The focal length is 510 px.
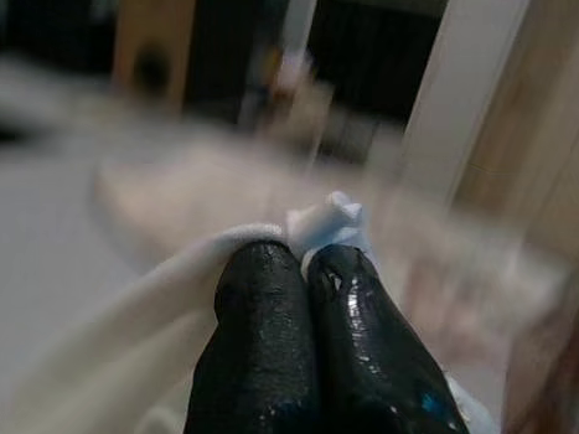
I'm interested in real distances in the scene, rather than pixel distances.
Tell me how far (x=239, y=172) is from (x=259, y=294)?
2.193 ft

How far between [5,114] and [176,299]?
92.6 cm

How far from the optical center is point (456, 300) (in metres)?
0.60

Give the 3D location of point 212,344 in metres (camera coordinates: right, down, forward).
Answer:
(-0.011, 0.018, 0.069)

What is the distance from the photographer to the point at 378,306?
0.239 feet

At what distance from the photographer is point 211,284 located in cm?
9.9

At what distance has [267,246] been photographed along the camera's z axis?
3.44 inches

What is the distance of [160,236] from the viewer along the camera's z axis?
1.812 ft

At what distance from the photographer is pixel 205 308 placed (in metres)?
0.10

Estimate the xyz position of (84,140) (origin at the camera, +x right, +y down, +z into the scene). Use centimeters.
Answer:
(-35.5, -13.1, 84.2)

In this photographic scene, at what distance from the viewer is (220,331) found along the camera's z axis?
70 mm

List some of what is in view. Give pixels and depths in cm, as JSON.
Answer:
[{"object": "white cloth", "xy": [141, 334], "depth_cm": 10.9}]

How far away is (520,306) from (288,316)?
1.920ft

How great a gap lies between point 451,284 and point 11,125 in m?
0.75

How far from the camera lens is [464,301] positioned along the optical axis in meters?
0.60
